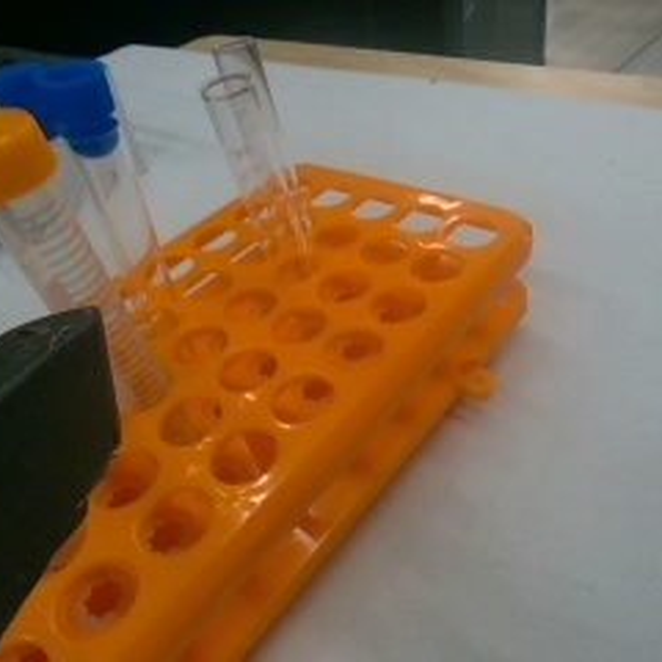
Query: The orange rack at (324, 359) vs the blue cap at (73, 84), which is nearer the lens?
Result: The blue cap
